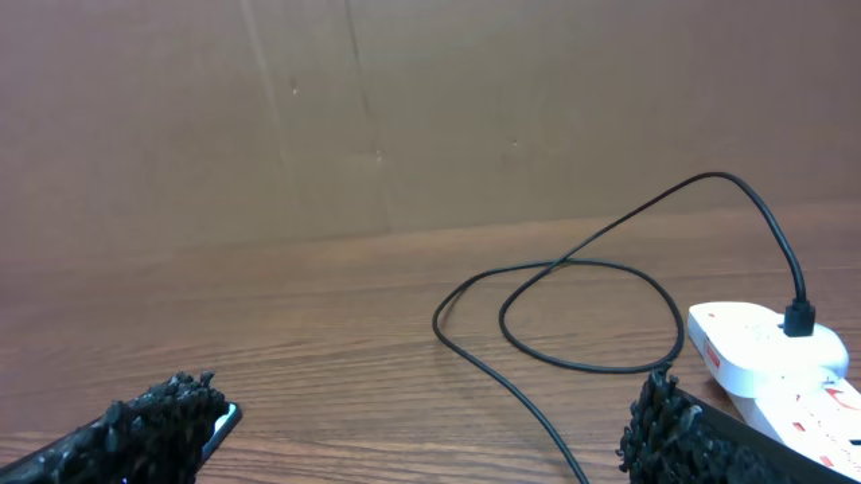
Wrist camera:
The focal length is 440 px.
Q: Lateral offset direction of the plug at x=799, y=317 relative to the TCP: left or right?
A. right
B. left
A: A
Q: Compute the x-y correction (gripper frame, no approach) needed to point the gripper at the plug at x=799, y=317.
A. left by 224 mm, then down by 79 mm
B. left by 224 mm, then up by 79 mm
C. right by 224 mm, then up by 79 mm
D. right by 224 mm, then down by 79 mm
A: D
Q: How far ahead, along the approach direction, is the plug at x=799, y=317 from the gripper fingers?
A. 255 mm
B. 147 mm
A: B
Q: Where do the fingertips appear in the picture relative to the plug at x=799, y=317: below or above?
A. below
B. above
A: A
